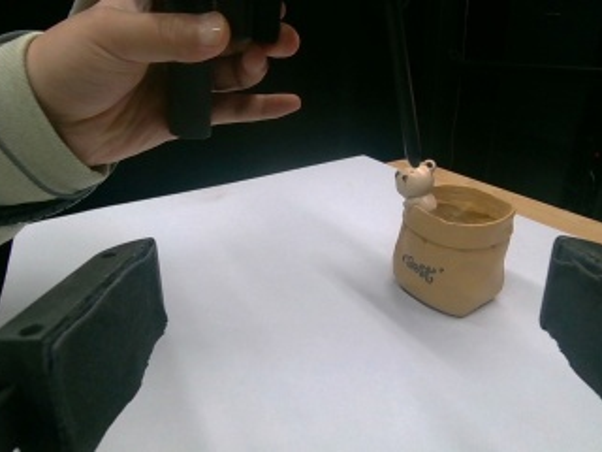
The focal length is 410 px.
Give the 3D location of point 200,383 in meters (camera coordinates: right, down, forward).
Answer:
(-0.062, 0.097, 0.253)

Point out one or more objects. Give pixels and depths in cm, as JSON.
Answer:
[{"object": "pot", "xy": [452, 247], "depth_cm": 27.6}]

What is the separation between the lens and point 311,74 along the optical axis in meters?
1.21

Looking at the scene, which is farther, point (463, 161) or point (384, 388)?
point (463, 161)

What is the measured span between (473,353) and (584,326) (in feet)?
0.67

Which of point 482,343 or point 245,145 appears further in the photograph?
point 245,145

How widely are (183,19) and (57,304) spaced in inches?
6.33

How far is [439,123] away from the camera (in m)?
1.48

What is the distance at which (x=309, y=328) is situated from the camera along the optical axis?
294 millimetres

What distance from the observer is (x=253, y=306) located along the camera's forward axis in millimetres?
323

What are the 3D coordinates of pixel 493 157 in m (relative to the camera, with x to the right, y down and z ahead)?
(0.713, -0.253, 1.483)

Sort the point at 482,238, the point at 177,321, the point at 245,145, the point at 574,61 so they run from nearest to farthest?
the point at 482,238
the point at 177,321
the point at 245,145
the point at 574,61

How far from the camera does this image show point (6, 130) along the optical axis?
0.20 metres

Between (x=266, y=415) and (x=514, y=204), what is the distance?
43.2 centimetres

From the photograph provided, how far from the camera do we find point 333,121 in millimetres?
1332

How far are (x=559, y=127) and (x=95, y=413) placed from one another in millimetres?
1614

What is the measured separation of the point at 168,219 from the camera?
19.02 inches

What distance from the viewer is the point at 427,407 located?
0.23 m
